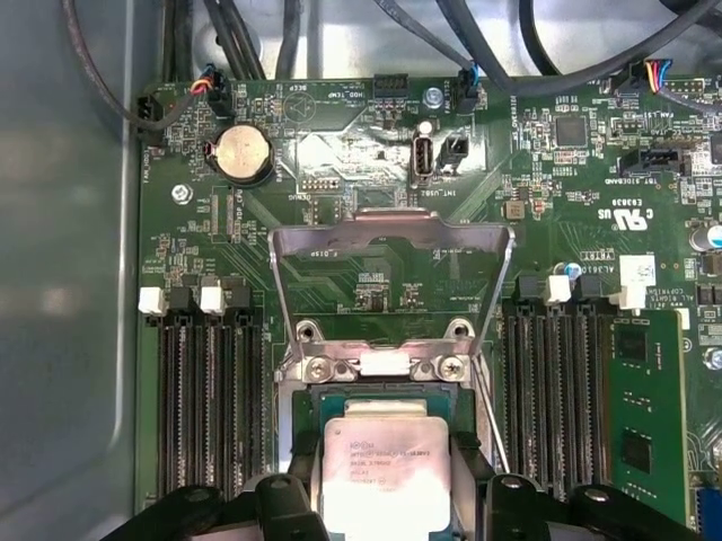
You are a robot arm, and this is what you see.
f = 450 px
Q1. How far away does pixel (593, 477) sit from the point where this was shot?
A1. About 15.5 centimetres from the camera.

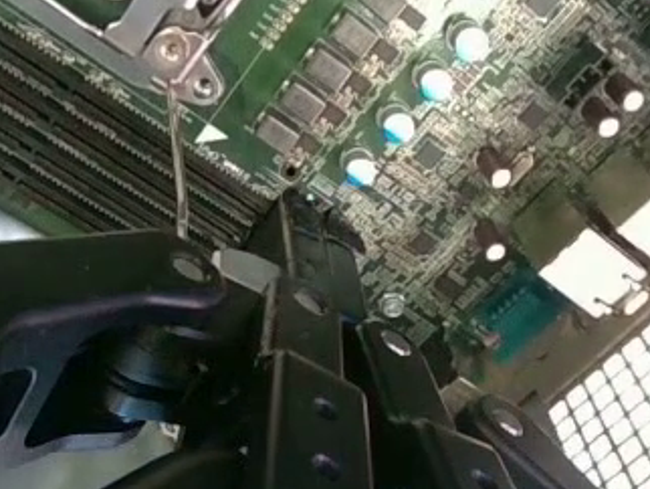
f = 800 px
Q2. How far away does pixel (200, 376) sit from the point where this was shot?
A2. About 11.0 centimetres from the camera.

